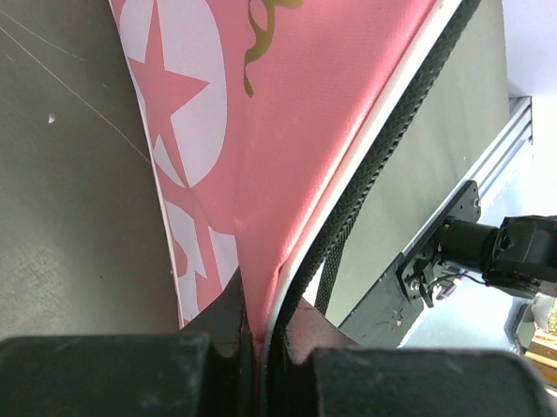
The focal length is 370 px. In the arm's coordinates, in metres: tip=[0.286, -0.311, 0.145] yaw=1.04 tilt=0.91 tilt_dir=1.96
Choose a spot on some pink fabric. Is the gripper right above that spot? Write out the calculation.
Pink fabric: pixel (274, 177)
Spot straight below the gripper: (150, 226)
Gap right in the picture ≈ -0.032 m (measured parallel to the ground, though from here the point appears right of the landing spot)
Gap up in the picture ≈ 0.041 m
Picture right, in the arm's axes = (cos(yaw), sin(yaw)) = (cos(1.04), sin(1.04)) = (0.506, 0.862)
Picture up, in the arm's axes = (-sin(yaw), cos(yaw)) = (-0.862, 0.506)
Move = gap right × picture right + gap up × picture up = -0.032 × (0.506, 0.862) + 0.041 × (-0.862, 0.506) = (-0.052, -0.007) m
Target = tip + move = (0.286, -0.311) + (-0.052, -0.007) = (0.234, -0.318) m
Length of the move = √((-0.052)² + (-0.007)²) = 0.052 m
Lined up (within 0.02 m)? 0.052 ≥ 0.02, so no
